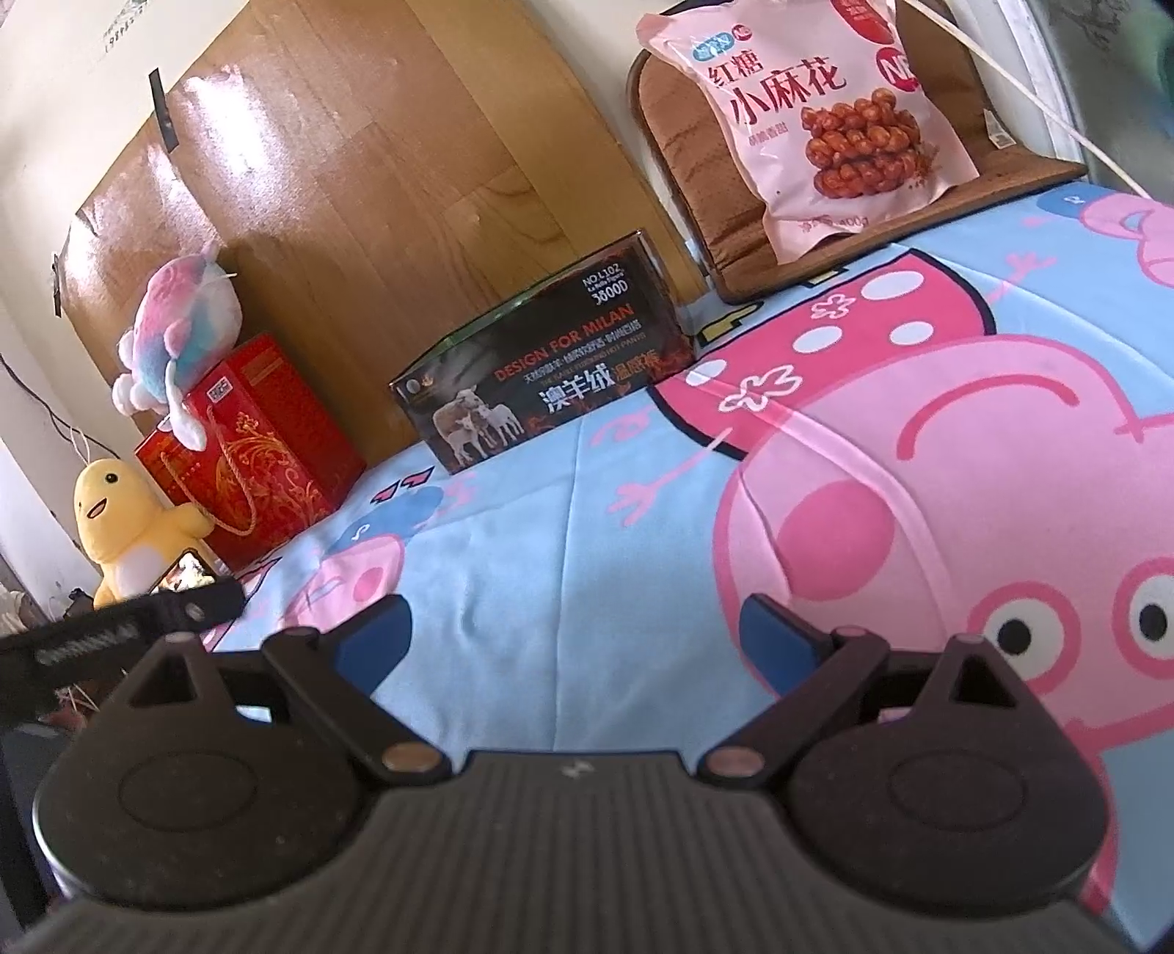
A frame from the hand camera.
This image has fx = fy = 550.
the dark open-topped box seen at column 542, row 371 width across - 8.7 cm
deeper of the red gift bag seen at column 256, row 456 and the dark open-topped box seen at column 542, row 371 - the red gift bag
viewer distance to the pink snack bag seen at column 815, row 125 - 31.2 cm
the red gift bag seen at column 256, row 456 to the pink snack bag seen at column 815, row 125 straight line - 57.1 cm
